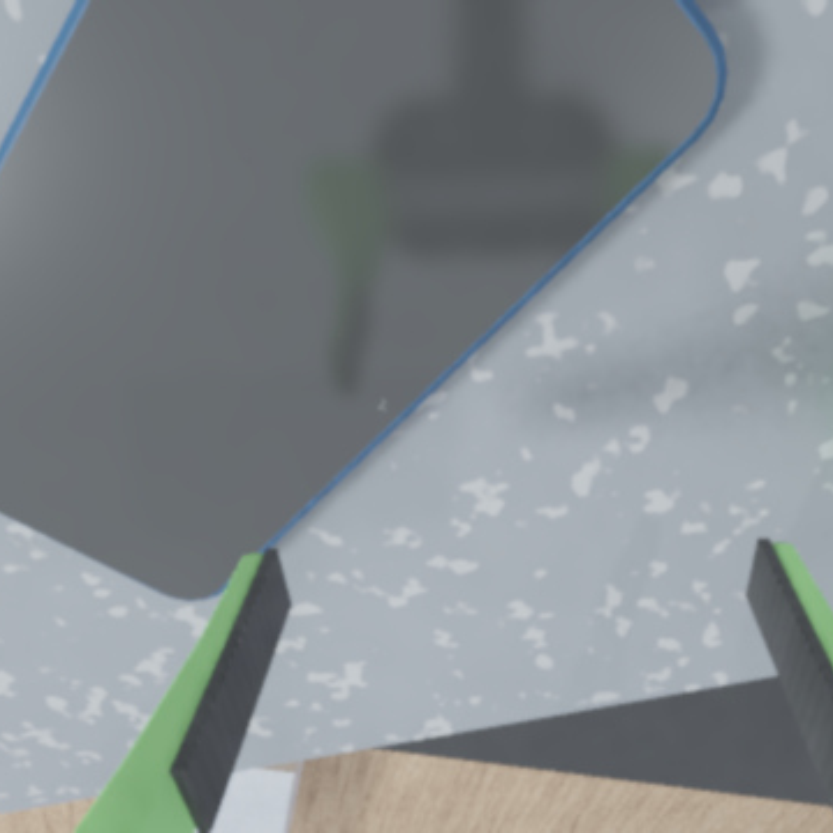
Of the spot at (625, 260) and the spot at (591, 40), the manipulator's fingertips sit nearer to the spot at (625, 260).
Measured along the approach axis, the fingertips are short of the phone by 3 cm.
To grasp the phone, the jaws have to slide left.
